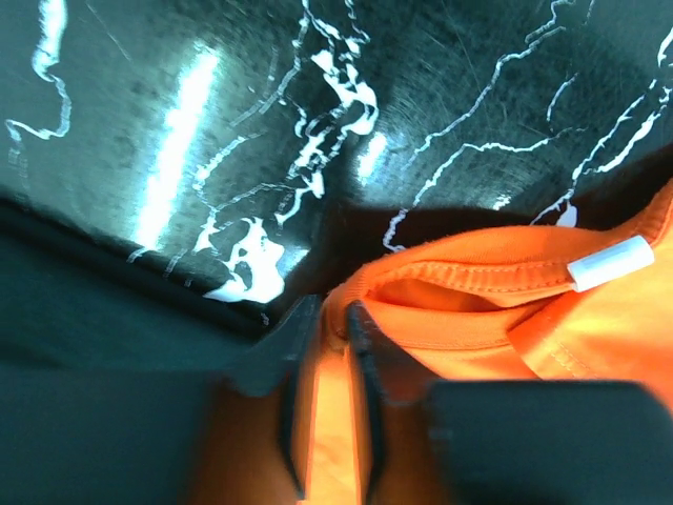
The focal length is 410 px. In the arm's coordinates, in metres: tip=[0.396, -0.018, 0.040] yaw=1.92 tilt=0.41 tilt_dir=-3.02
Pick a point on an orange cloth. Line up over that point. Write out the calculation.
Orange cloth: pixel (482, 304)
Spot straight below the gripper: (331, 302)
Gap right in the picture ≈ 0.069 m
Gap up in the picture ≈ -0.017 m
Picture right, in the arm's axes = (cos(yaw), sin(yaw)) = (cos(1.92), sin(1.92)) = (-0.342, 0.940)
Picture up, in the arm's axes = (-sin(yaw), cos(yaw)) = (-0.940, -0.342)
Move = gap right × picture right + gap up × picture up = 0.069 × (-0.342, 0.940) + (-0.017) × (-0.940, -0.342) = (-0.008, 0.071) m
Target = tip + move = (0.396, -0.018) + (-0.008, 0.071) = (0.388, 0.053) m
Length of the move = √((-0.008)² + 0.071²) = 0.071 m
Lined up already (within 0.02 m)? 0.071 ≥ 0.02, so no
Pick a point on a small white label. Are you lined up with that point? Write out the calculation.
Small white label: pixel (620, 260)
Spot straight below the gripper: (331, 302)
Gap right in the picture ≈ 0.112 m
Gap up in the picture ≈ 0.015 m
Picture right, in the arm's axes = (cos(yaw), sin(yaw)) = (cos(1.92), sin(1.92)) = (-0.342, 0.940)
Picture up, in the arm's axes = (-sin(yaw), cos(yaw)) = (-0.940, -0.342)
Move = gap right × picture right + gap up × picture up = 0.112 × (-0.342, 0.940) + 0.015 × (-0.940, -0.342) = (-0.052, 0.100) m
Target = tip + move = (0.396, -0.018) + (-0.052, 0.100) = (0.344, 0.082) m
Length of the move = √((-0.052)² + 0.100²) = 0.113 m
Lined up (within 0.02 m)? 0.113 ≥ 0.02, so no
